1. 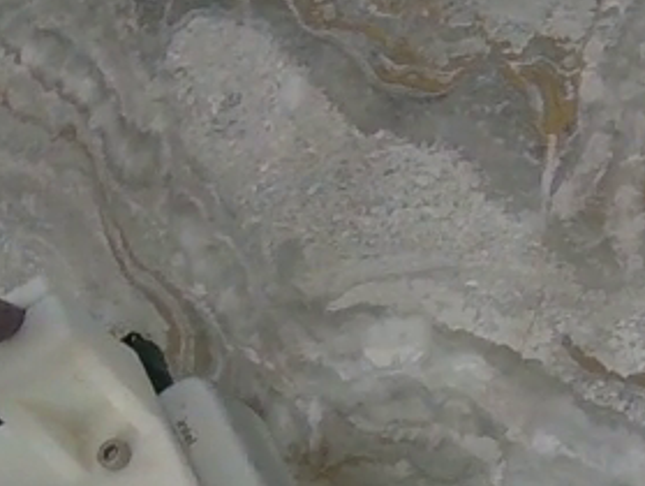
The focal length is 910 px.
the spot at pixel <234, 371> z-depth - 310 millimetres
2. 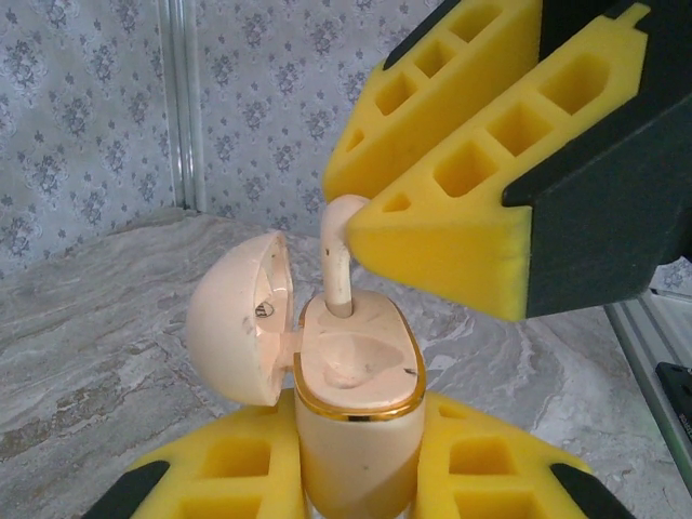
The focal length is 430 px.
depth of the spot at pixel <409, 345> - 76 millimetres
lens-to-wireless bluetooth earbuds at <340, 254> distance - 94 millimetres
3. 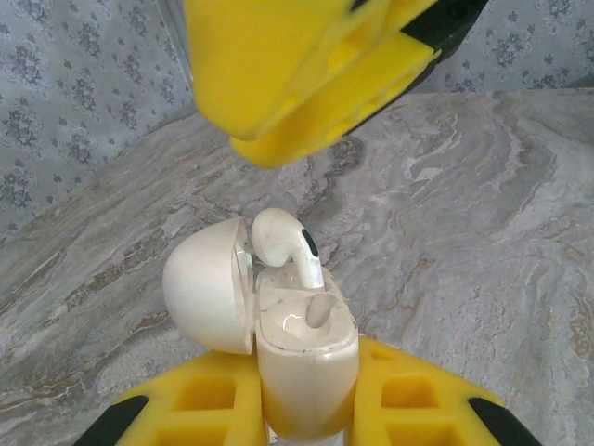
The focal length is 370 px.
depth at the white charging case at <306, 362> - 62 millimetres
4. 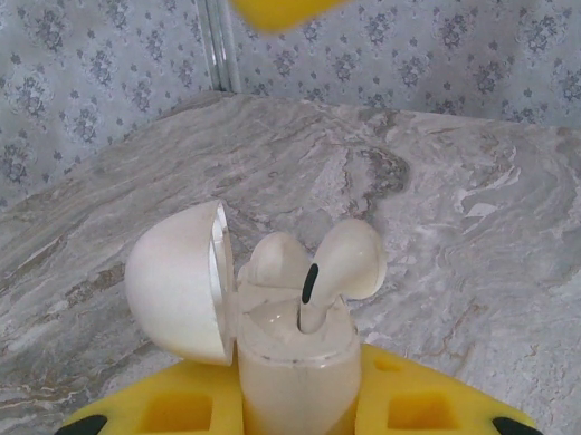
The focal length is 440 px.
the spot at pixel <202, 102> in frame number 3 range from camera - 74 millimetres
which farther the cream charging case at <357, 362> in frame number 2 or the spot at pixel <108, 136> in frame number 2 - the spot at pixel <108, 136> in frame number 2
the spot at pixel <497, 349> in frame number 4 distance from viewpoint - 306 millimetres
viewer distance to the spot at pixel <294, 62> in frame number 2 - 662 millimetres
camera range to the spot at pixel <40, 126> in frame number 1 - 390 millimetres
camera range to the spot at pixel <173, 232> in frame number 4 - 70 millimetres
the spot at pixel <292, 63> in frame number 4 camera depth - 787 millimetres
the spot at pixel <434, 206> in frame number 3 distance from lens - 361 millimetres
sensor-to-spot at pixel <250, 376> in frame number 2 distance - 60 millimetres
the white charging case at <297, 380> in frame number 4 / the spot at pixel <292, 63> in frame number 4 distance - 786 millimetres
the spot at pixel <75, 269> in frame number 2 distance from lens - 527 millimetres
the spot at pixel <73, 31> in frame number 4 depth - 571 millimetres
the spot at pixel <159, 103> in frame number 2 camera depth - 704 millimetres
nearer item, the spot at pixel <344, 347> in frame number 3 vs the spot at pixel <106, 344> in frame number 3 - the spot at pixel <344, 347> in frame number 3
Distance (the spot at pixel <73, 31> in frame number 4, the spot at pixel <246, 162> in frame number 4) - 291 millimetres
